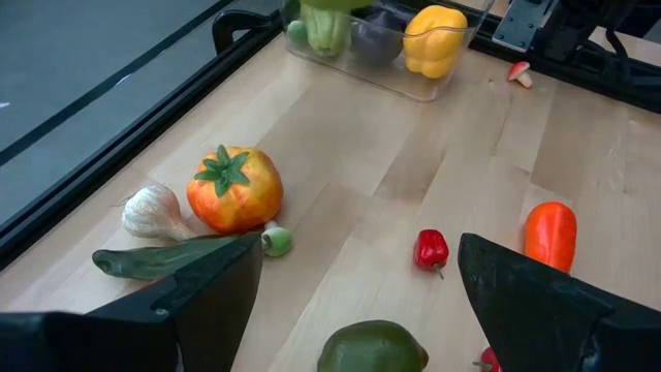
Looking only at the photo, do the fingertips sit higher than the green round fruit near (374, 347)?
yes

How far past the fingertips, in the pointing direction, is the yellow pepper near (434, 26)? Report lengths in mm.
~346 mm

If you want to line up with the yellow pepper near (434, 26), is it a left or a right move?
right

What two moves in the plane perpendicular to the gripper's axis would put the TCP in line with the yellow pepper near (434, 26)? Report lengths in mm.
109 mm to the right, 104 mm up

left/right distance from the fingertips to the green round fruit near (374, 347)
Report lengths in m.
0.017 m to the right

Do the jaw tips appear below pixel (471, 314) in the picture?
no

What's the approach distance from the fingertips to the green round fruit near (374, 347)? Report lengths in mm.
~78 mm

